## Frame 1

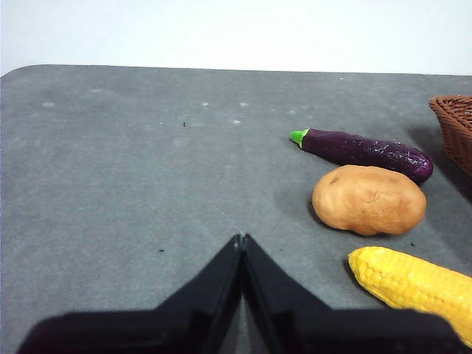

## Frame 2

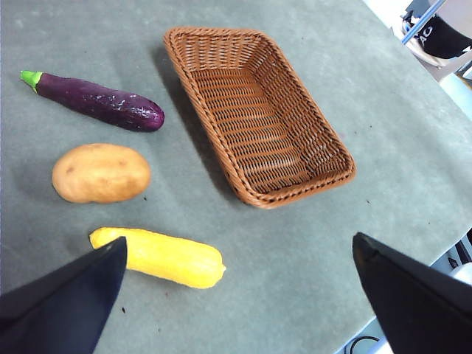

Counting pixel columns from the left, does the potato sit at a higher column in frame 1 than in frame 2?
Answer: yes
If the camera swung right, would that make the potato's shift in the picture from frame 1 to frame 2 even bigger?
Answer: yes
